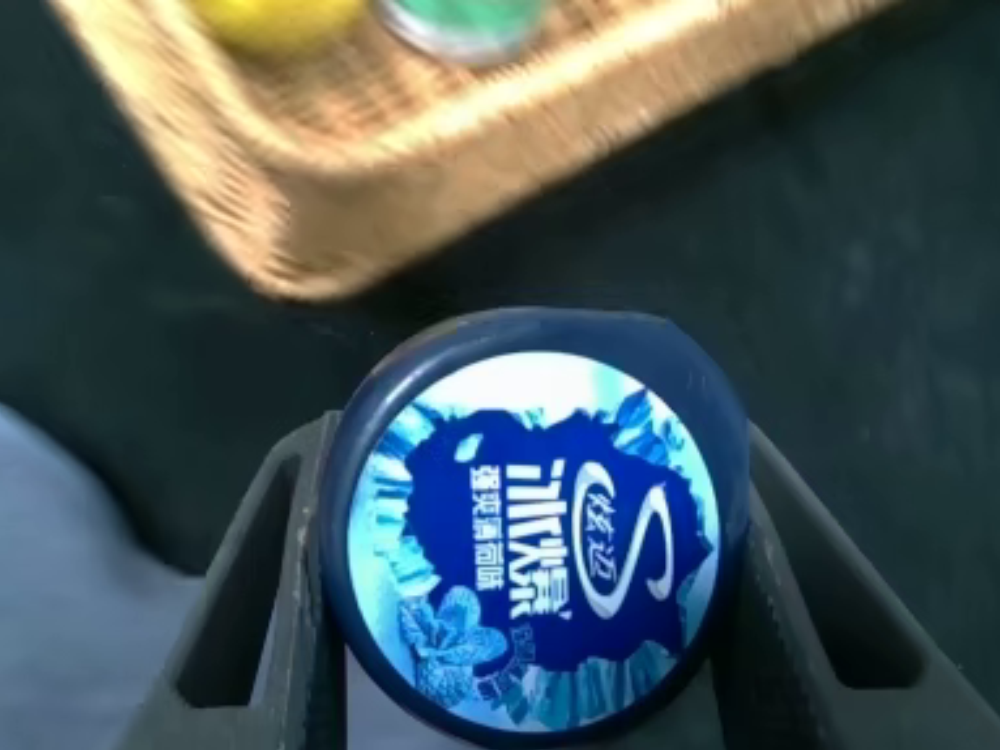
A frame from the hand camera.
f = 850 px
Q: Does the blue jar seen at (536, 492) fit in 7 centimetres of space side to side? (Y/N)
A: Y.
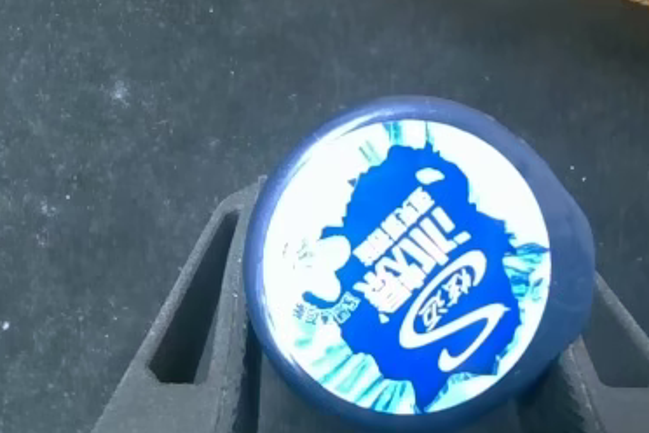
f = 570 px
Q: Does the small blue jar seen at (419, 255) fit in 3 centimetres of space side to side? (Y/N)
A: N.
